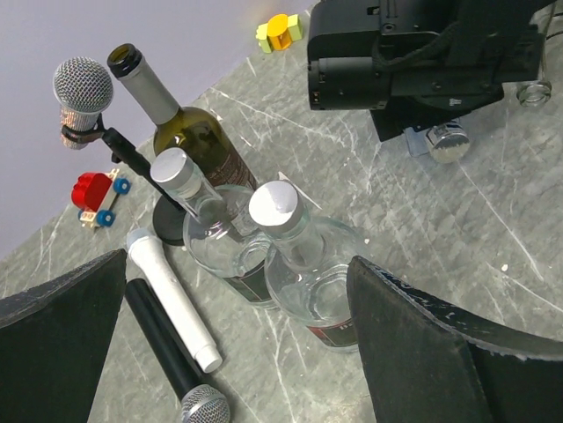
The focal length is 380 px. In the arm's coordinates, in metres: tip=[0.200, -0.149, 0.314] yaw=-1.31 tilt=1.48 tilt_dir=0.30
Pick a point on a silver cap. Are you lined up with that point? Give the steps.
Silver cap: at (276, 204)
Where the gripper would land, going straight down: (350, 385)
Error right in the image ≈ -0.002 m
Error up in the image ≈ 0.068 m
Image right, in the arm's axes = (cos(yaw), sin(yaw)) = (cos(-1.31), sin(-1.31)) = (0.258, -0.966)
Image up, in the arm's axes = (-sin(yaw), cos(yaw)) = (0.966, 0.258)
Move = error right * image right + error up * image up = -0.002 * (0.258, -0.966) + 0.068 * (0.966, 0.258) = (0.065, 0.019) m
Goal = tip + move = (0.200, -0.149) + (0.065, 0.019) = (0.265, -0.130) m
Distance to move = sqrt(0.065^2 + 0.019^2) = 0.068 m
Lined up (within 0.02 m)? 0.068 >= 0.02, so no
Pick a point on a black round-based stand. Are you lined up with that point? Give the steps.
Black round-based stand: at (168, 218)
Where the gripper would land, going straight down: (350, 385)
Error right in the image ≈ -0.241 m
Error up in the image ≈ 0.244 m
Image right, in the arm's axes = (cos(yaw), sin(yaw)) = (cos(-1.31), sin(-1.31)) = (0.258, -0.966)
Image up, in the arm's axes = (-sin(yaw), cos(yaw)) = (0.966, 0.258)
Move = error right * image right + error up * image up = -0.241 * (0.258, -0.966) + 0.244 * (0.966, 0.258) = (0.174, 0.296) m
Goal = tip + move = (0.200, -0.149) + (0.174, 0.296) = (0.374, 0.147) m
Distance to move = sqrt(0.174^2 + 0.296^2) = 0.343 m
Lined up (within 0.02 m)? 0.343 >= 0.02, so no
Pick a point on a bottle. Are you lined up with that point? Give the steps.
Bottle: at (188, 131)
Where the gripper would land, going straight down: (350, 385)
Error right in the image ≈ -0.100 m
Error up in the image ≈ 0.200 m
Image right, in the arm's axes = (cos(yaw), sin(yaw)) = (cos(-1.31), sin(-1.31)) = (0.258, -0.966)
Image up, in the arm's axes = (-sin(yaw), cos(yaw)) = (0.966, 0.258)
Move = error right * image right + error up * image up = -0.100 * (0.258, -0.966) + 0.200 * (0.966, 0.258) = (0.167, 0.148) m
Goal = tip + move = (0.200, -0.149) + (0.167, 0.148) = (0.367, -0.001) m
Distance to move = sqrt(0.167^2 + 0.148^2) = 0.223 m
Lined up (within 0.02 m)? 0.223 >= 0.02, so no
